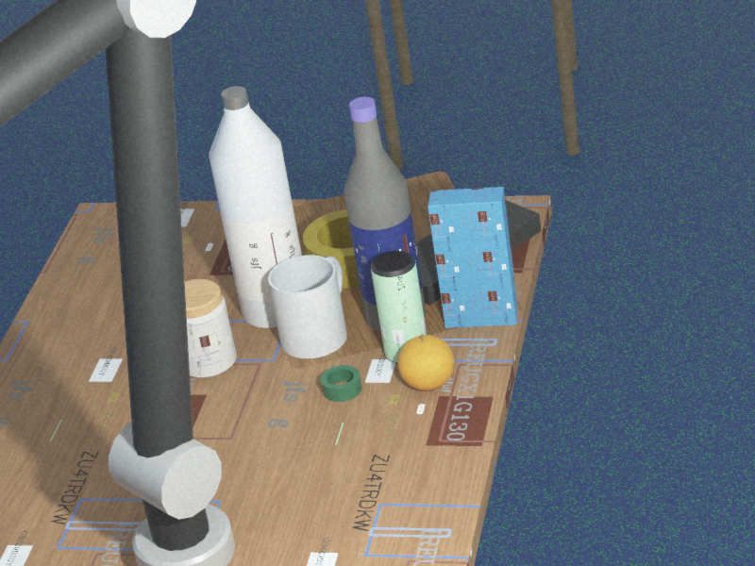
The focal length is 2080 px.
What is the distance between the camera and the mug seen at (309,306), in m?
=> Roughly 2.49 meters
Tell me the distance between the mug seen at (309,306) and the bottle seen at (252,204). Give it in m.
=> Roughly 0.14 meters
Compare the depth of point (169,468) and the box seen at (473,257). Which is farther?
=> The box seen at (473,257)
Estimate the camera's range to the bottle seen at (252,204). Give it in m.
=> Roughly 2.50 meters
What distance separates point (353,184) from the box seen at (473,257), in m?
=> Roughly 0.17 meters
